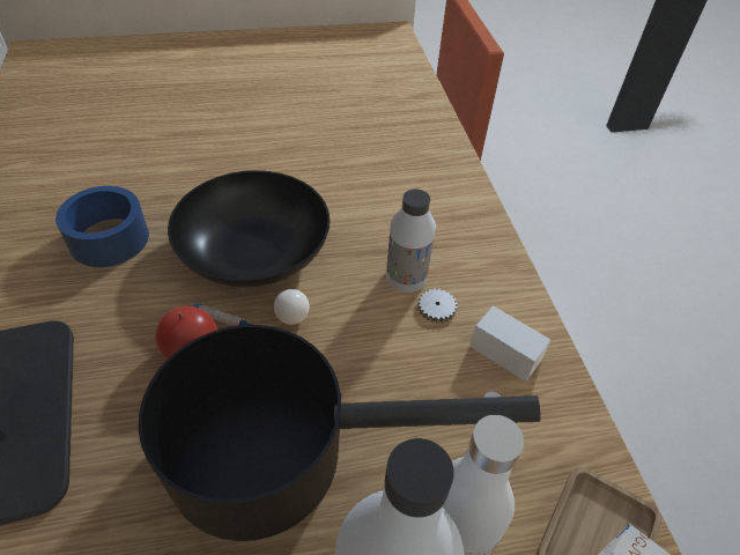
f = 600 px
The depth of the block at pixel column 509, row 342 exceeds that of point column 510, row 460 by 11.4 in.
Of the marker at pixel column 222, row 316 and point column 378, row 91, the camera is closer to the marker at pixel column 222, row 316.
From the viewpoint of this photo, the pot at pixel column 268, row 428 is 23.5 in away.
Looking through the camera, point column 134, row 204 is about 29.2 in away.
